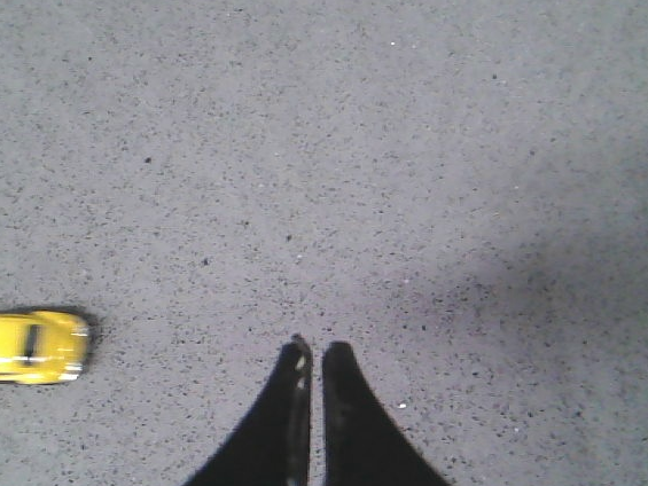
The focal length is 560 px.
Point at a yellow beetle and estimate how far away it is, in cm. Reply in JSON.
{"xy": [38, 346], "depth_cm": 35.7}
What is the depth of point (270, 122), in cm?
41.4
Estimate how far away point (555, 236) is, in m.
0.357
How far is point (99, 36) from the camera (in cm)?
46.0
